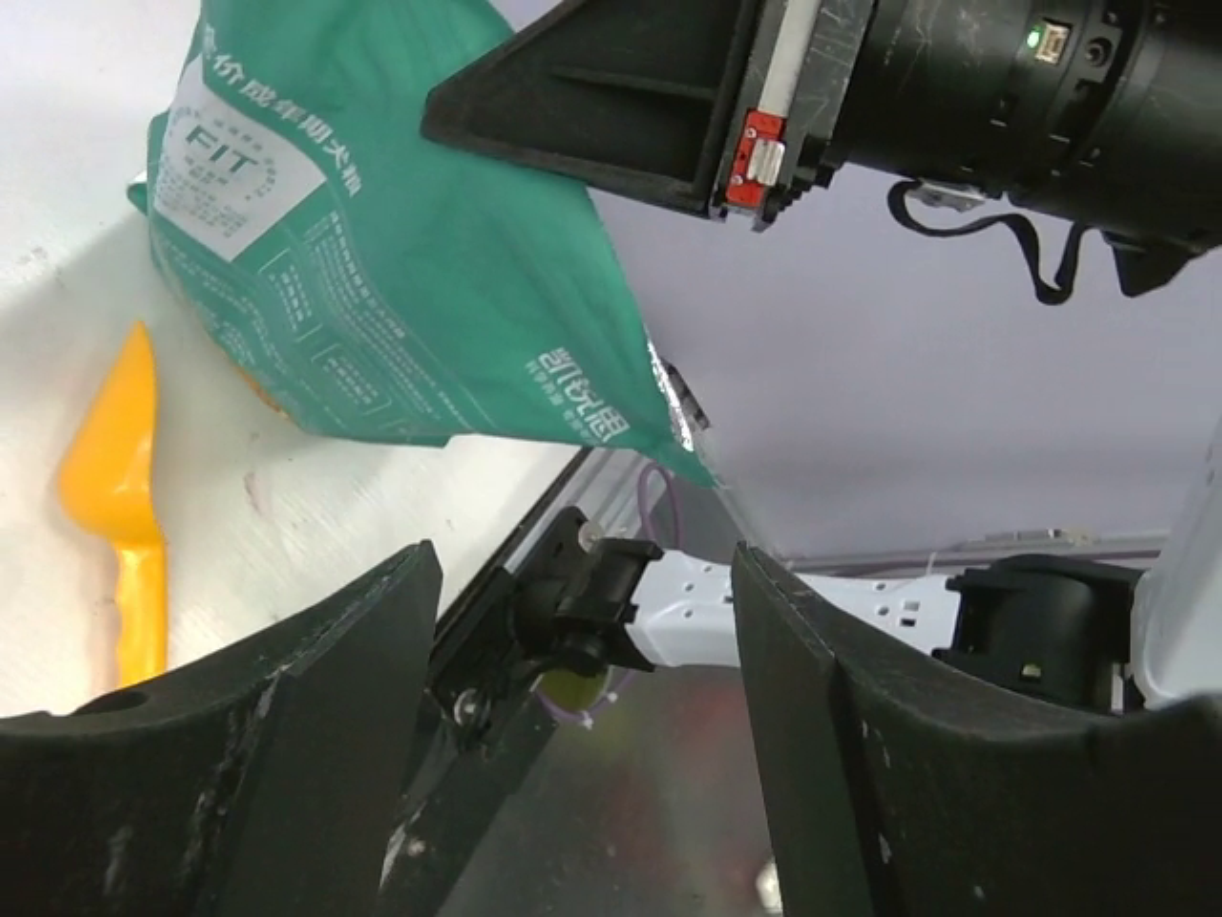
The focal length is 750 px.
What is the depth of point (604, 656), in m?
0.499
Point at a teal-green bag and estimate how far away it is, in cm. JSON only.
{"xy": [413, 291], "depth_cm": 23.9}
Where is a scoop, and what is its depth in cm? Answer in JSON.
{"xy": [107, 463], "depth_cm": 37.3}
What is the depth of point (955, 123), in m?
0.172
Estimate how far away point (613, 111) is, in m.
0.188
